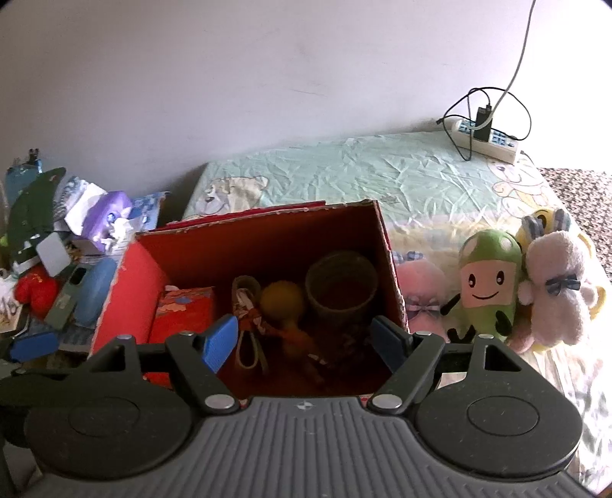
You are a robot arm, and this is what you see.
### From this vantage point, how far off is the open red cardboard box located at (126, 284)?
~29cm

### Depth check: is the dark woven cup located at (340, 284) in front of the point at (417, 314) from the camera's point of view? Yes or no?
no

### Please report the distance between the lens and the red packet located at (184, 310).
~33cm

